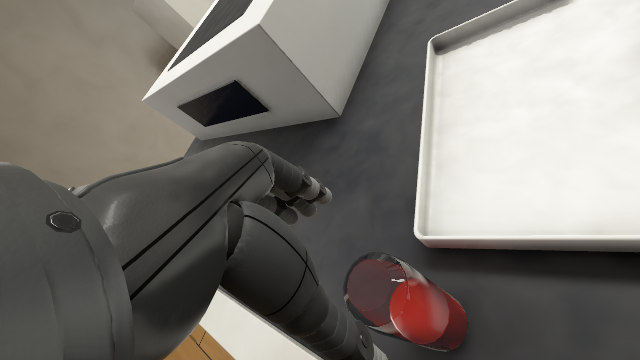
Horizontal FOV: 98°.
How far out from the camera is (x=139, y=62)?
9.377 feet

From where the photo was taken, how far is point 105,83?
2.666 m

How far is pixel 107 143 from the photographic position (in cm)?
269.1

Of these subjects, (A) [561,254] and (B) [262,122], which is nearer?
(A) [561,254]

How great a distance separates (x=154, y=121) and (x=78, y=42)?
0.877 m

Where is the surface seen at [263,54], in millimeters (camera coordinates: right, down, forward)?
(-78, -173, 381)

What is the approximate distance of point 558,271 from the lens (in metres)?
0.193

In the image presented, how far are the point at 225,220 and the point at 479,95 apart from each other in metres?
0.318

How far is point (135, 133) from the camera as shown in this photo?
2.852 meters

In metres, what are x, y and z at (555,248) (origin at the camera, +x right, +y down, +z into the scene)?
(0.164, 0.048, 0.193)

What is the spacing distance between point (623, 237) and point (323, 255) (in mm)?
247

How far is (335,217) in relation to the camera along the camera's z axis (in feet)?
1.140

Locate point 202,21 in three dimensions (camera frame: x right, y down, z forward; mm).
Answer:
(-325, -439, 767)

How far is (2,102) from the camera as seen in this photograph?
2209 mm

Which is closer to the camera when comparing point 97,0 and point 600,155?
point 600,155

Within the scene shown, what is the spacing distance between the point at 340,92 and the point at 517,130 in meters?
0.260

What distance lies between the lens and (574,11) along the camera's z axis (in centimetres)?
28.0

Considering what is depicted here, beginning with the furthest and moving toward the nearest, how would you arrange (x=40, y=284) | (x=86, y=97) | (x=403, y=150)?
1. (x=86, y=97)
2. (x=403, y=150)
3. (x=40, y=284)

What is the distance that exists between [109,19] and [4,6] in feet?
2.268

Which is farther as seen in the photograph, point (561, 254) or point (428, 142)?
point (428, 142)

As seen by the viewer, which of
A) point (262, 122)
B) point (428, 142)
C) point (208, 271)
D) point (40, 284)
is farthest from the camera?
point (262, 122)

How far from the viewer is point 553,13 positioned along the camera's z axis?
0.294 m

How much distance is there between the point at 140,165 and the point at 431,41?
10.615 feet
